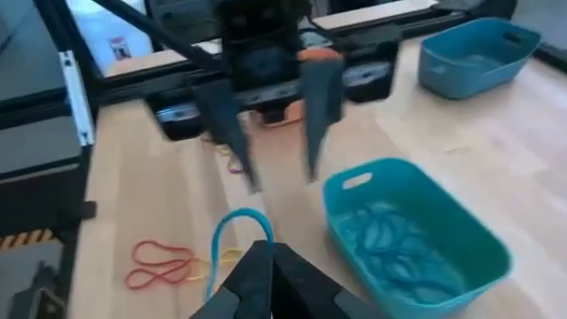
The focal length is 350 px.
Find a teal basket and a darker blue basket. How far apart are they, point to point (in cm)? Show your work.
Teal basket: at (426, 258), depth ~ 33.6 cm
Darker blue basket: at (477, 54), depth ~ 57.3 cm
Difference across the image ~ 36.4 cm
Depth difference = 57.3 - 33.6 = 23.7 cm
Total distance = sqrt(difference across the image**2 + depth difference**2) = sqrt(36.4**2 + 23.7**2) = 43.4 cm
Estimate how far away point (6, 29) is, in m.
3.440
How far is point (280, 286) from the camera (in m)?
0.086
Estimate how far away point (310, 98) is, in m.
0.227
